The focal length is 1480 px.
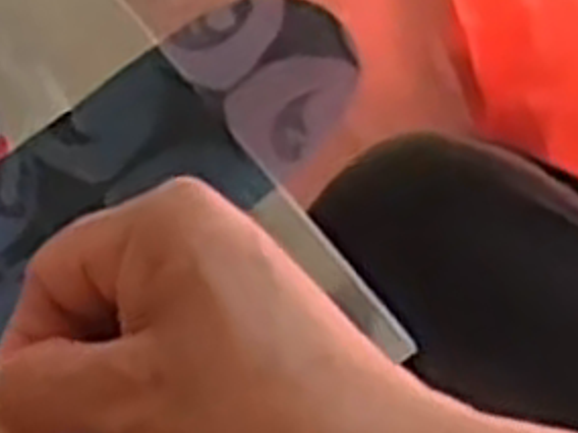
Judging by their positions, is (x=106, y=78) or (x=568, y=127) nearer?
(x=106, y=78)

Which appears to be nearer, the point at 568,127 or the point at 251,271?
the point at 251,271

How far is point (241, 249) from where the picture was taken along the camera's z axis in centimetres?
32.0

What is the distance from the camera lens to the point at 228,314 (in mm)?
307

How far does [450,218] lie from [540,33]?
423 mm

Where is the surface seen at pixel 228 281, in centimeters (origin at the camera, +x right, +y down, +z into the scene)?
(-1.3, 1.4, 31.2)

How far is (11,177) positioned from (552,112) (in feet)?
1.71

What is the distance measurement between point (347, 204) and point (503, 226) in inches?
2.33

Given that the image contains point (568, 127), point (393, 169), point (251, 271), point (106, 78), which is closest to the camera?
point (251, 271)

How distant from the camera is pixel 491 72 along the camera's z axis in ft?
3.02

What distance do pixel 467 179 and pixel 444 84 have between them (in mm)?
454

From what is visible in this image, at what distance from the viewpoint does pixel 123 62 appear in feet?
1.54

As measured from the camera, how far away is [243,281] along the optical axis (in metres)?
0.31

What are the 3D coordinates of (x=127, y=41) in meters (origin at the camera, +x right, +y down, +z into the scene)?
(-0.052, -0.056, 0.470)

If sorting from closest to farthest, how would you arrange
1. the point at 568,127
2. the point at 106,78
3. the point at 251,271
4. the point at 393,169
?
the point at 251,271, the point at 106,78, the point at 393,169, the point at 568,127

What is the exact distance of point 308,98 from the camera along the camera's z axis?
466 mm

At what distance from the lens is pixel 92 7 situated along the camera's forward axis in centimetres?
47.1

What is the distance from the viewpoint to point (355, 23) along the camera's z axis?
95.9 centimetres

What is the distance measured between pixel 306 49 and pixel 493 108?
46.7 cm

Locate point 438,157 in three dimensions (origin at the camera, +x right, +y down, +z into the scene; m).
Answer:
(0.051, -0.020, 0.516)

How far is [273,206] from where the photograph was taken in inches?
18.08

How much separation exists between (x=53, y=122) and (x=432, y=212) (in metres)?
0.14
